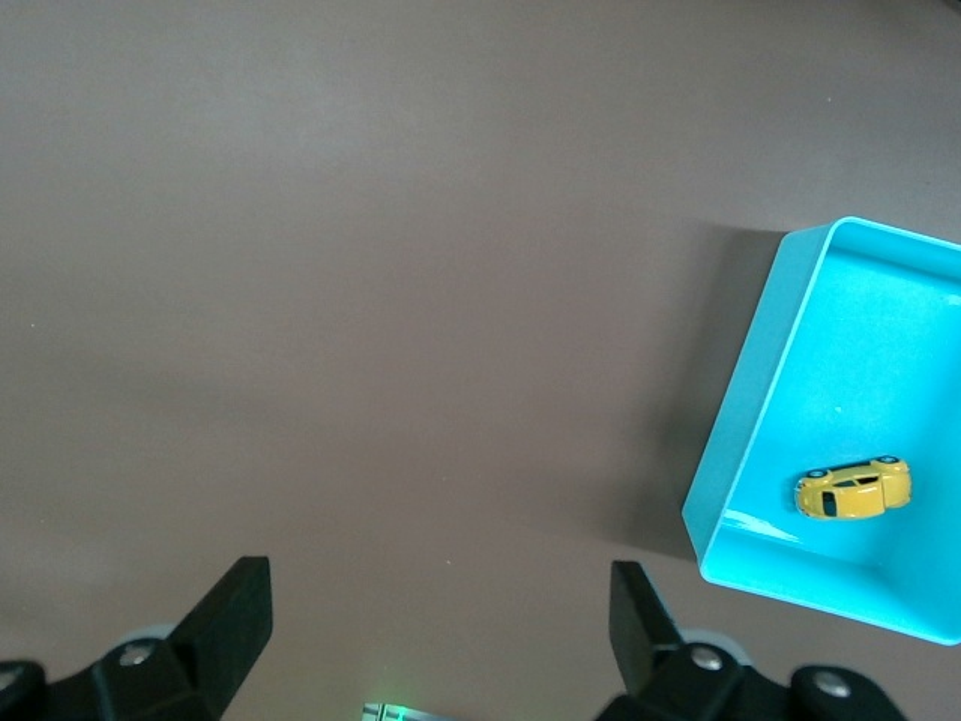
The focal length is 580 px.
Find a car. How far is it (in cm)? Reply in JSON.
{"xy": [855, 491], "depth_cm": 54.7}
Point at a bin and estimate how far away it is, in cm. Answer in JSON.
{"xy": [750, 436], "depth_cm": 46.2}
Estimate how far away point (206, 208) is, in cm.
56.0
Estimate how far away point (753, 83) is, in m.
0.51
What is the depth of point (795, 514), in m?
0.59
